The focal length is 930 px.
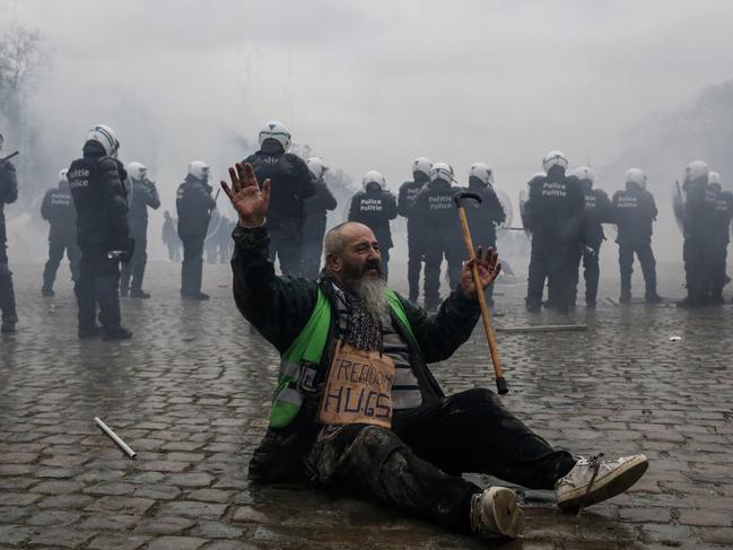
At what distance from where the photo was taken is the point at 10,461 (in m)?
4.43

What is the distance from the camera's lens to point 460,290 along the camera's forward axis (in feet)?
13.5

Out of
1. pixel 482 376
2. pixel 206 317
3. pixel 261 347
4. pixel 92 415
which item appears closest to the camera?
pixel 92 415

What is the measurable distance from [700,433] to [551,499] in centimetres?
162

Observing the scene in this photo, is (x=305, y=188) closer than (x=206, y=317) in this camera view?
Yes

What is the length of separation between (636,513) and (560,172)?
10.3 metres

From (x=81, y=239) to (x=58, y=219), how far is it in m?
7.01

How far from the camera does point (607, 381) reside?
6781 millimetres

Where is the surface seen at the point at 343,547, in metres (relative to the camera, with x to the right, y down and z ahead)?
(-0.08, 0.93, 3.17)

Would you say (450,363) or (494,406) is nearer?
(494,406)

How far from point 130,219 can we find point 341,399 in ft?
44.4

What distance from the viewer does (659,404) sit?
5793 millimetres

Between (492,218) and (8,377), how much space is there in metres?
8.80

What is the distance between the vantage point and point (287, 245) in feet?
35.0

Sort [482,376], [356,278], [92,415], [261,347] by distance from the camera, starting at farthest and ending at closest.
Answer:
[261,347] → [482,376] → [92,415] → [356,278]

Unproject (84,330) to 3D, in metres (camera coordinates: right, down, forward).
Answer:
(-3.02, 0.59, 9.91)

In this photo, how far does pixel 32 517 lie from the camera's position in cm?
349

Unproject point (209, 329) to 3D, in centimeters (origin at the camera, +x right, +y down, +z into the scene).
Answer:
(-187, 65, 1108)

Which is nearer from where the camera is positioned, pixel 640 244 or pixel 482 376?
pixel 482 376

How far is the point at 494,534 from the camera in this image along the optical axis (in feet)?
10.3

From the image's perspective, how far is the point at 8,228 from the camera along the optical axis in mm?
44031

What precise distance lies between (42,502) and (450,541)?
1.67m

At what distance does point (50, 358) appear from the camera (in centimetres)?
827
